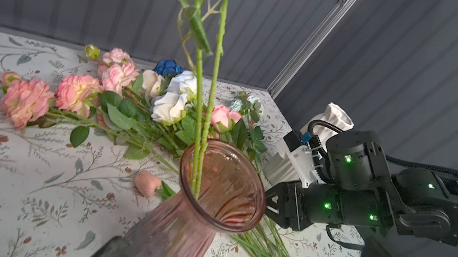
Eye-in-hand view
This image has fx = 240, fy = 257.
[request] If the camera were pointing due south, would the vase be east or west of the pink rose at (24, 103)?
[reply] West
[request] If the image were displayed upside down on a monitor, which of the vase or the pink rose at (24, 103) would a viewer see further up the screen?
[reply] The vase
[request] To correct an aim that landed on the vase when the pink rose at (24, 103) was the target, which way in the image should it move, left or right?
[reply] Left
